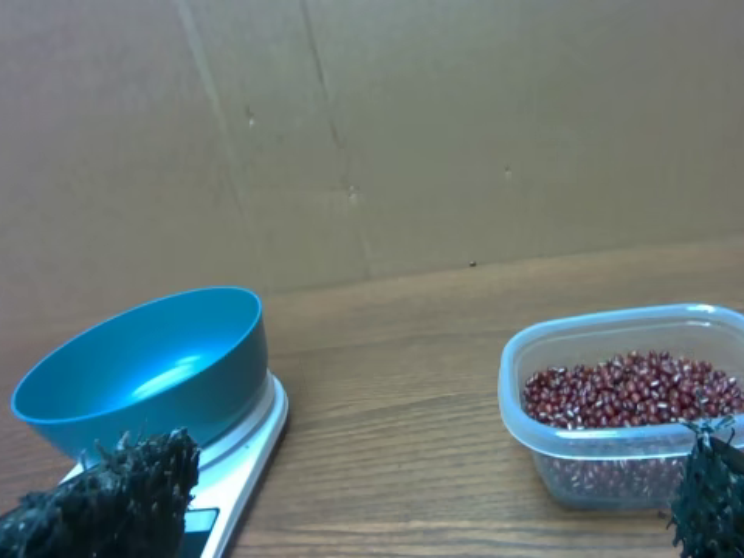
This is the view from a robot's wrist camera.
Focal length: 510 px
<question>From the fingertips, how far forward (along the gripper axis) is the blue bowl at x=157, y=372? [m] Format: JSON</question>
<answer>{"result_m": 0.284}</answer>
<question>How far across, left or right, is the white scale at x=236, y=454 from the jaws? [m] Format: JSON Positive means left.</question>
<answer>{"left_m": 0.149}</answer>
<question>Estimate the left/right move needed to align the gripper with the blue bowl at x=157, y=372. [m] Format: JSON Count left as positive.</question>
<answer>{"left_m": 0.249}</answer>
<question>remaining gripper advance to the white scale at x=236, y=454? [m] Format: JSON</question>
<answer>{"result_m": 0.199}</answer>
